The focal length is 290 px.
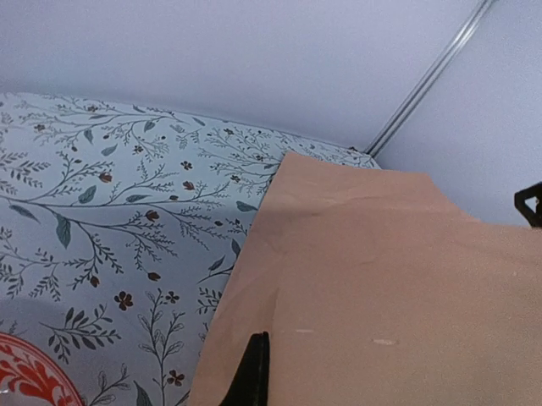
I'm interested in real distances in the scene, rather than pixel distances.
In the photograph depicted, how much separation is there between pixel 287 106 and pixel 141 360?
54.1 cm

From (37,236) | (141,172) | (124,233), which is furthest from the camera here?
(141,172)

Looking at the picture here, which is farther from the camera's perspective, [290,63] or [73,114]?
[290,63]

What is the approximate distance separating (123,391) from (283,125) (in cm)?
58.2

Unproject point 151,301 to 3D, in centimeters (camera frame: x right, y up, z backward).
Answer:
(-10.4, -9.1, -23.1)

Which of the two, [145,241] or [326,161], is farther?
[326,161]

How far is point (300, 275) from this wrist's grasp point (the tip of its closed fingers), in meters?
0.21

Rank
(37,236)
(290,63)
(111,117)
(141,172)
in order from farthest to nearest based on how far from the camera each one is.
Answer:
1. (290,63)
2. (111,117)
3. (141,172)
4. (37,236)

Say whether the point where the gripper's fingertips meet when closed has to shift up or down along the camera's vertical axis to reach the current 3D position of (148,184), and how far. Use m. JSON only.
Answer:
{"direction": "up", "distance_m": 0.069}

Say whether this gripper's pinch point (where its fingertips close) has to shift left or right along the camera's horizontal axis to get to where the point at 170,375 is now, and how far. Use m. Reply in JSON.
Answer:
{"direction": "left", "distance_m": 0.079}

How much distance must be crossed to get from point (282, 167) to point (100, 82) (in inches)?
13.40

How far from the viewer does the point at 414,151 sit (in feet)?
2.50

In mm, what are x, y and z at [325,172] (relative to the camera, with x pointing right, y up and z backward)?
(104, 48, -517)

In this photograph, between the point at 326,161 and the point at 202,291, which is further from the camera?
the point at 326,161

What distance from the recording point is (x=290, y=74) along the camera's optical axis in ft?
1.76

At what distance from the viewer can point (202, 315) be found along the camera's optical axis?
0.25m

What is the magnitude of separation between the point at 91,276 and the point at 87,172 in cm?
13.2

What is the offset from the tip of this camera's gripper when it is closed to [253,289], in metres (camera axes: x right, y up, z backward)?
(-0.015, -0.036, -0.177)

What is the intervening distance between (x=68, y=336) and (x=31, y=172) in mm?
184

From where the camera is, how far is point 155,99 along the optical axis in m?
0.45

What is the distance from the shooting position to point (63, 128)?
306 millimetres

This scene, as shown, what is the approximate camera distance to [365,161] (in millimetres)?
770

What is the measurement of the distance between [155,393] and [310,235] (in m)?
0.25

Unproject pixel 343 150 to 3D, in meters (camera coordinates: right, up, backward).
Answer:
(0.196, 0.129, -0.735)

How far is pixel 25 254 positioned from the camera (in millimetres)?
188

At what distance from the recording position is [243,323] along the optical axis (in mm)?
240

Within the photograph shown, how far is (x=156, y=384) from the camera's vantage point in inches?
7.15
